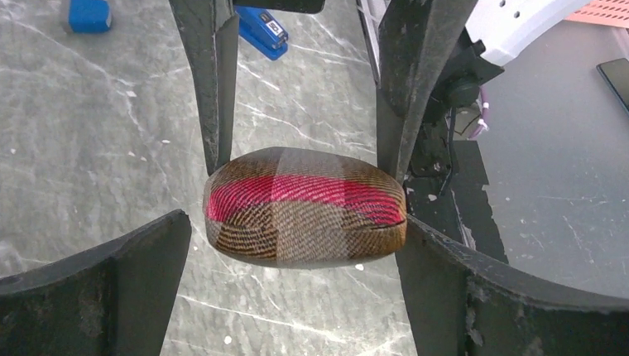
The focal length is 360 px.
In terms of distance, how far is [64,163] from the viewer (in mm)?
374

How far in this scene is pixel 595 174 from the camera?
0.540 m

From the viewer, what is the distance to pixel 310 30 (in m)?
0.515

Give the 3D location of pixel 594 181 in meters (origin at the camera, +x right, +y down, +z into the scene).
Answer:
(0.414, 0.005, 0.534)

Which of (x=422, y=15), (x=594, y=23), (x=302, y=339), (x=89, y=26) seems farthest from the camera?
(x=594, y=23)

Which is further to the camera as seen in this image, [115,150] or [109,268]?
[115,150]

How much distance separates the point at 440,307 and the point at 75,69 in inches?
18.76

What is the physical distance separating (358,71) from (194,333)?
0.387 m

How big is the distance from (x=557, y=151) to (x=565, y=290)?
561 mm

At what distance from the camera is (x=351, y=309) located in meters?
0.390

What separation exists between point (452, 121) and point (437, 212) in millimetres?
131

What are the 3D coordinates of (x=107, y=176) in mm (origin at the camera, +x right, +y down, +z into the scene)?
(-225, -1, 379)

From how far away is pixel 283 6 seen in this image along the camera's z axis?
0.509 ft

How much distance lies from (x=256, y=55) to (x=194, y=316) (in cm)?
33.0

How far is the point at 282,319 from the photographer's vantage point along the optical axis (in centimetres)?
37.0

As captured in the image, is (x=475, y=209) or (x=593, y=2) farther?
(x=593, y=2)

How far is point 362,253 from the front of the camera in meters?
0.090

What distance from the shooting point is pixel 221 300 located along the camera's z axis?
0.363 metres

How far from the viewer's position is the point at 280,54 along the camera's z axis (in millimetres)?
480

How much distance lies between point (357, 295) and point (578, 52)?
1.948 ft

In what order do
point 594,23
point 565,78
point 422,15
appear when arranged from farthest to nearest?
point 594,23 > point 565,78 > point 422,15

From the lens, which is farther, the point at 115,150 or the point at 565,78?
the point at 565,78

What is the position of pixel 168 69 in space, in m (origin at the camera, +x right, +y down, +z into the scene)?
(-0.183, -0.136, 0.441)
